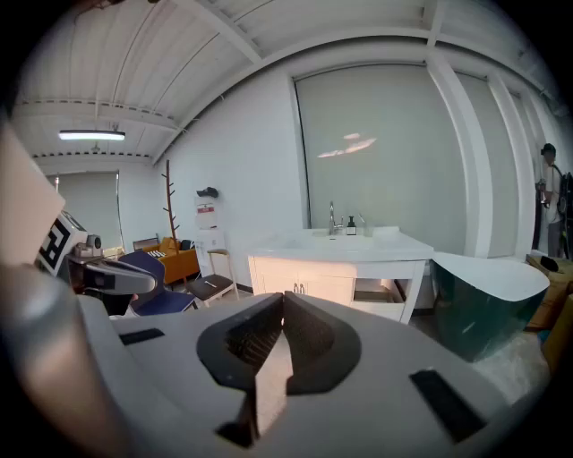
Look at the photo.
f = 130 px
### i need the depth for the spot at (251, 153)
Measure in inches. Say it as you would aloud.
fifty-two inches

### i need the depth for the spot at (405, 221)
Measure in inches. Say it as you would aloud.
thirty-seven inches

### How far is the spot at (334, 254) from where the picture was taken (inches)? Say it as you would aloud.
twenty-four inches

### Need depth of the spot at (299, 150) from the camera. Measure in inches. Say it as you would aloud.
forty-six inches

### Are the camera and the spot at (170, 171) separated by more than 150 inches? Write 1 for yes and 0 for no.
0

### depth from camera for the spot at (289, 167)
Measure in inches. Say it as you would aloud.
forty-six inches

